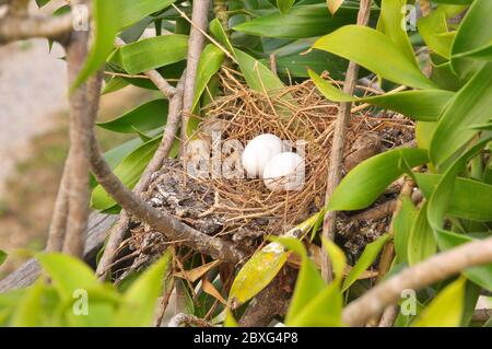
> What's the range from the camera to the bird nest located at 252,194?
It's 83.7 centimetres away.
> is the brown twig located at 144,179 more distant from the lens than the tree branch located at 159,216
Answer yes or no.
yes
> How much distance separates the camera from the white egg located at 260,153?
84.6 centimetres from the camera.
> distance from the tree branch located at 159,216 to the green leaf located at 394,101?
Straight line: 14.2 centimetres.
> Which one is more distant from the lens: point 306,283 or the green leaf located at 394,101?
My answer is the green leaf located at 394,101.
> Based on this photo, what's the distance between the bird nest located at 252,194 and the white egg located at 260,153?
The distance is about 2.8 centimetres.
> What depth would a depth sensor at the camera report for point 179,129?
Its depth is about 86.8 centimetres.
